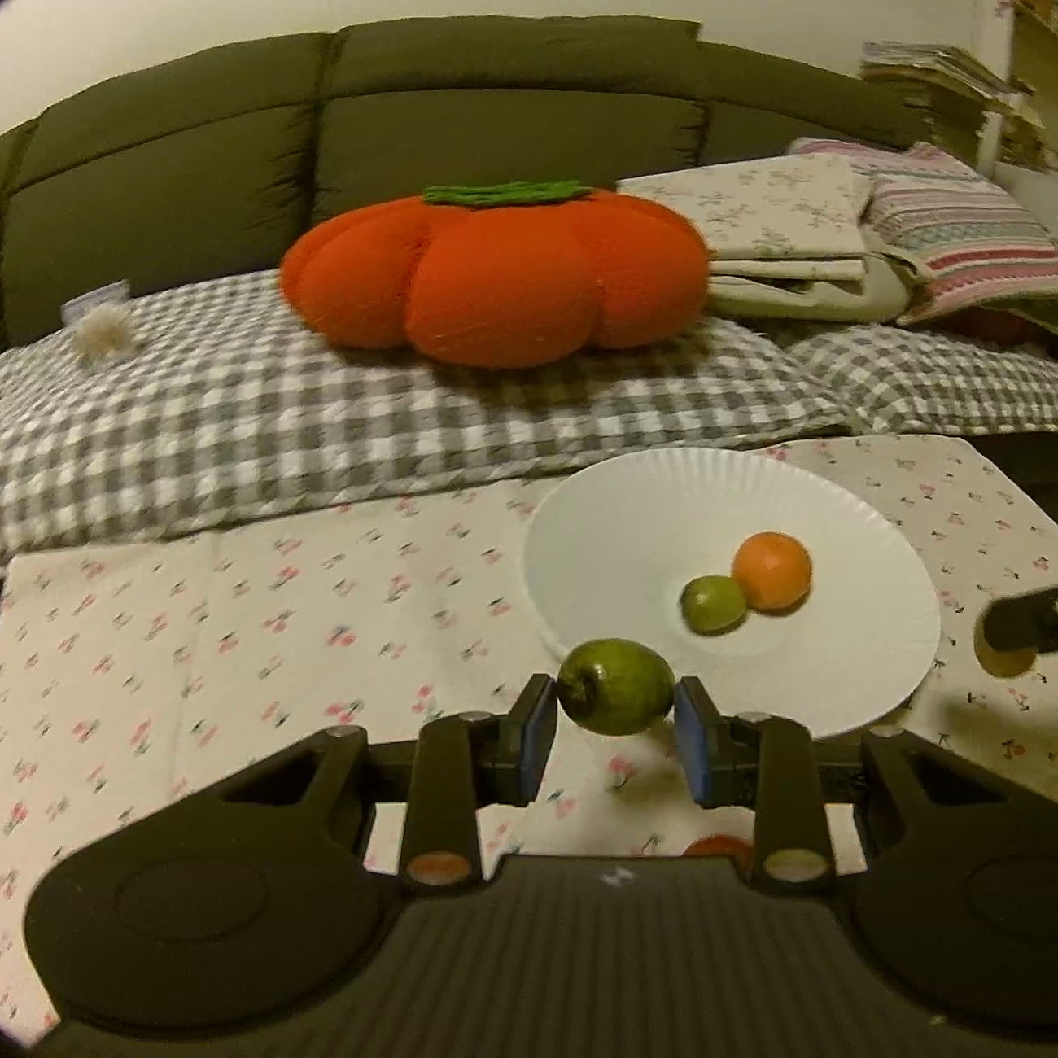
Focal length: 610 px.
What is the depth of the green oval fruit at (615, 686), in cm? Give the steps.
Real size ≈ 2.4 cm
Endpoints: (615, 639), (615, 735)
Apparent size = 735 - 639 = 96 px
Distance = focal length * real size / apparent size = 610 * 2.4 / 96 = 15.2 cm
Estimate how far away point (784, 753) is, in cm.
9.0
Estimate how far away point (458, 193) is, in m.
0.422
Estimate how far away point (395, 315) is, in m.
0.358
